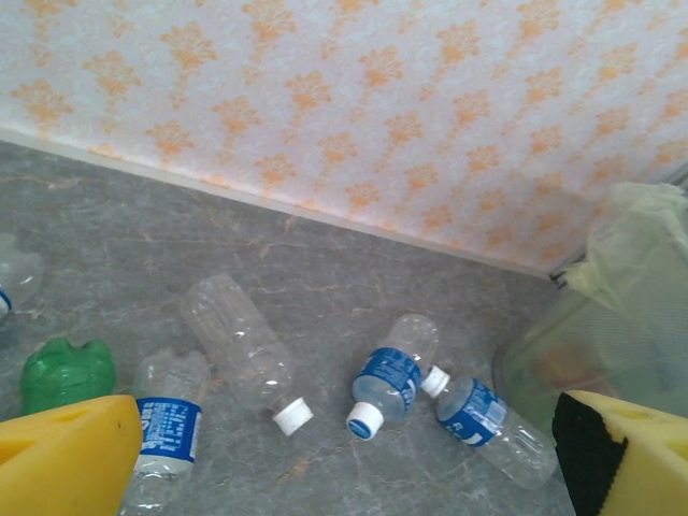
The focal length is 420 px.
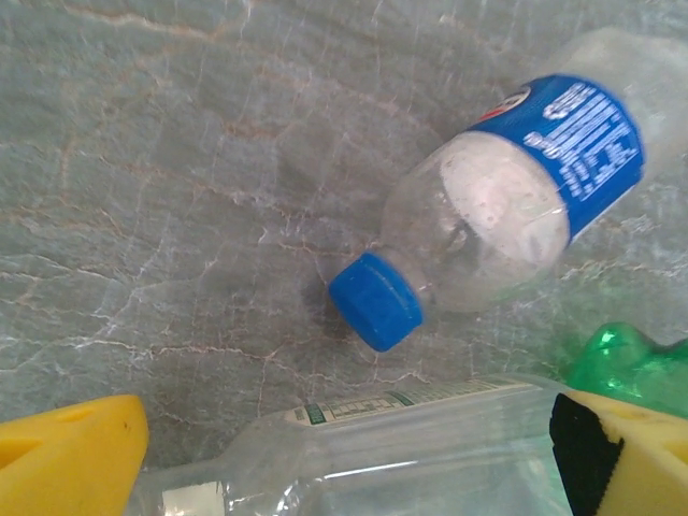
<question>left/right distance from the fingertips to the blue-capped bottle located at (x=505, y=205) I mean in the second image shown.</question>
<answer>0.049 metres right</answer>
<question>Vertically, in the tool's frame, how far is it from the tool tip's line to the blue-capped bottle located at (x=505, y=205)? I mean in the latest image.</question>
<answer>0.031 metres up</answer>
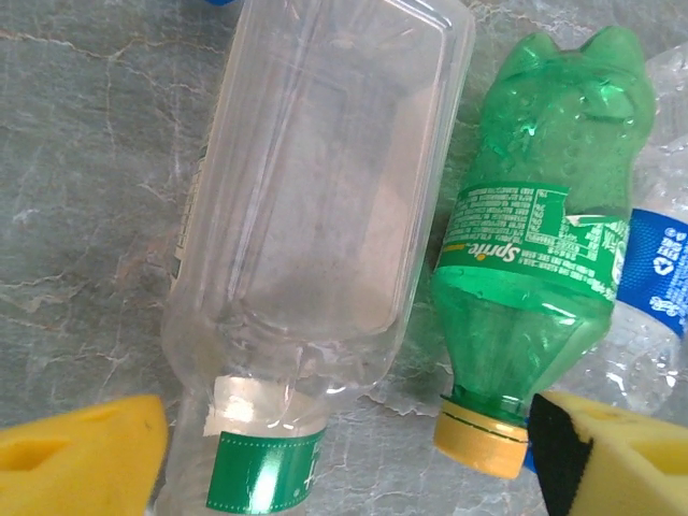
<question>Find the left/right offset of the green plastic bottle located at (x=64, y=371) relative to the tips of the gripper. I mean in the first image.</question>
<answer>0.204 metres left</answer>
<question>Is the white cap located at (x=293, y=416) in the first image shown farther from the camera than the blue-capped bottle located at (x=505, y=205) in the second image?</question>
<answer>yes</answer>
